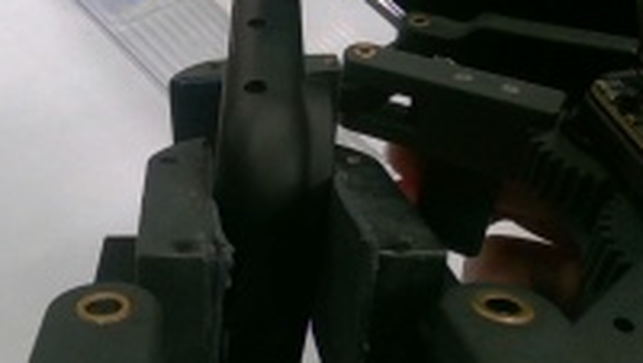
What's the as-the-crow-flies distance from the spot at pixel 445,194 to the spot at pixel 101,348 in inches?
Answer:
Around 4.9 inches.
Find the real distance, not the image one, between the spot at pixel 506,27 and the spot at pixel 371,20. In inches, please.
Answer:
roughly 13.2 inches
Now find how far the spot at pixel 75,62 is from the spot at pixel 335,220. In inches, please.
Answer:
About 11.1 inches apart.
